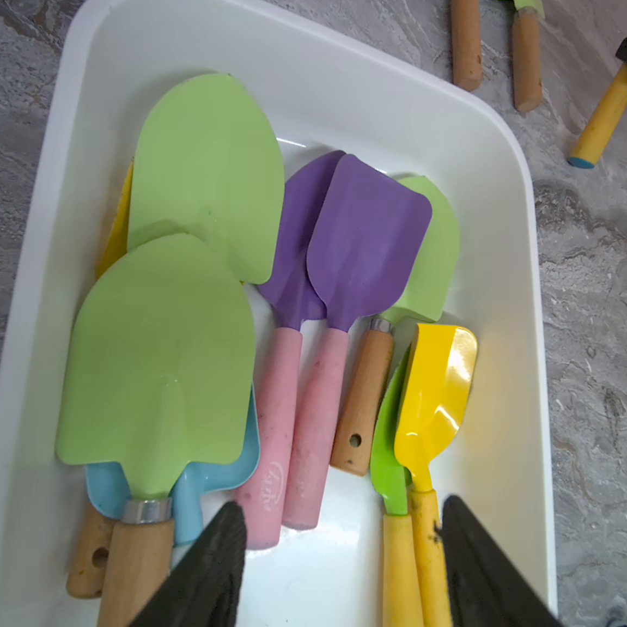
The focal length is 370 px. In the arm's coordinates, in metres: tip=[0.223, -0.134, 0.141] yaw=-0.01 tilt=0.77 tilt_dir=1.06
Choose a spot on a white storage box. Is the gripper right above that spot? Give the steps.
White storage box: at (338, 46)
Going straight down, the gripper lands at: (266, 455)
Gap right in the image ~ 0.022 m
Gap up in the image ~ 0.187 m
Image right, in the arm's axes = (cos(yaw), sin(yaw)) = (cos(-0.01), sin(-0.01)) = (1.000, -0.010)
Image up, in the arm's axes = (-sin(yaw), cos(yaw)) = (0.010, 1.000)
Move = gap right * image right + gap up * image up = 0.022 * (1.000, -0.010) + 0.187 * (0.010, 1.000) = (0.024, 0.187) m
New position = tip + move = (0.223, -0.134) + (0.024, 0.187) = (0.247, 0.053) m
Length of the move = sqrt(0.024**2 + 0.187**2) = 0.189 m
Lined up (within 0.02 m)? 0.189 >= 0.02, so no
